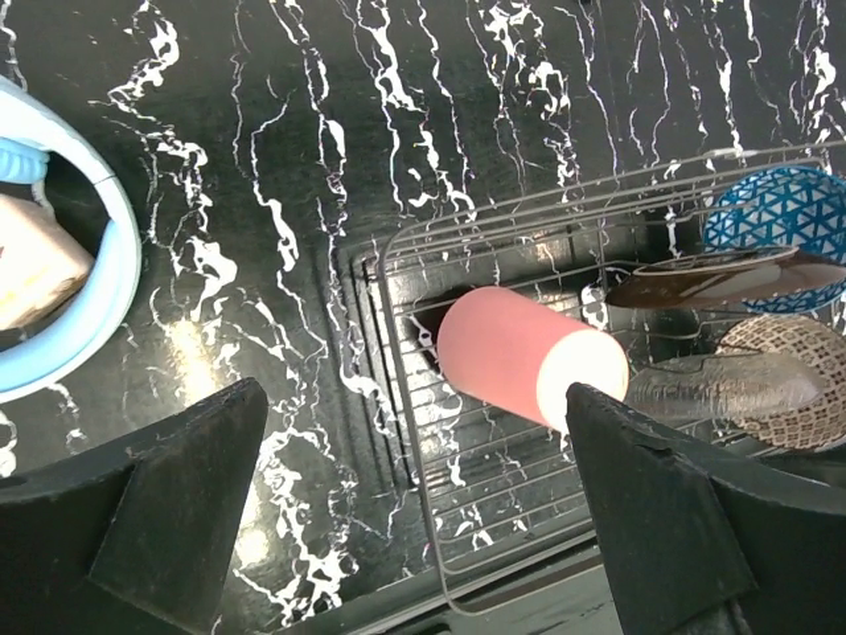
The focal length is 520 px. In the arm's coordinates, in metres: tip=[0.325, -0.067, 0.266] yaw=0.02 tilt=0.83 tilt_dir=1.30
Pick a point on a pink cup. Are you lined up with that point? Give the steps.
Pink cup: pixel (509, 351)
Where the gripper would land if it went straight down: (321, 320)
Offset right in the image ≈ 0.095 m
Offset up in the image ≈ -0.009 m
Image right, in the arm's axes = (cos(yaw), sin(yaw)) = (cos(0.02), sin(0.02)) = (1.000, 0.020)
Image up, in the arm's axes = (-sin(yaw), cos(yaw)) = (-0.020, 1.000)
Move = offset right × image right + offset up × image up = 0.095 × (1.000, 0.020) + (-0.009) × (-0.020, 1.000) = (0.095, -0.007) m
Goal = tip + move = (0.325, -0.067) + (0.095, -0.007) = (0.420, -0.074) m
Length of the move = √(0.095² + (-0.007)²) = 0.095 m
Lined up (within 0.02 m)? 0.095 ≥ 0.02, so no
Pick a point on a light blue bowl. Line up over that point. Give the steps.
Light blue bowl: pixel (797, 204)
Where the gripper would land if it went straight down: (321, 320)
Offset right in the image ≈ 0.383 m
Offset up in the image ≈ 0.100 m
Image right, in the arm's axes = (cos(yaw), sin(yaw)) = (cos(0.02), sin(0.02)) = (1.000, 0.020)
Image up, in the arm's axes = (-sin(yaw), cos(yaw)) = (-0.020, 1.000)
Move = offset right × image right + offset up × image up = 0.383 × (1.000, 0.020) + 0.100 × (-0.020, 1.000) = (0.381, 0.108) m
Goal = tip + move = (0.325, -0.067) + (0.381, 0.108) = (0.706, 0.041) m
Length of the move = √(0.381² + 0.108²) = 0.396 m
Lined up to begin with (within 0.02 m)? 0.396 ≥ 0.02, so no
